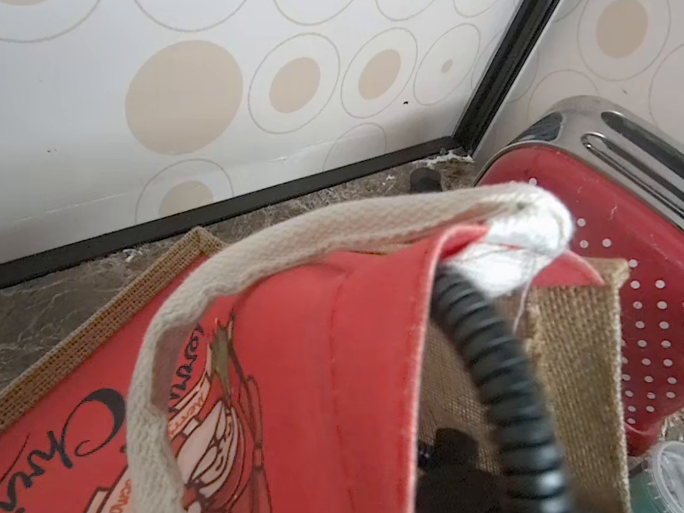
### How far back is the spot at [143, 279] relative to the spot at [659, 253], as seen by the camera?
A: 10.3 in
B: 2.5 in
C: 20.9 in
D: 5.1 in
B

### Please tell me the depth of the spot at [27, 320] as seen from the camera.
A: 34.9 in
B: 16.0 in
B

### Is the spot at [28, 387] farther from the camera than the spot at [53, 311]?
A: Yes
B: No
B

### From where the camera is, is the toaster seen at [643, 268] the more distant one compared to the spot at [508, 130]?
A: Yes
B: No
B

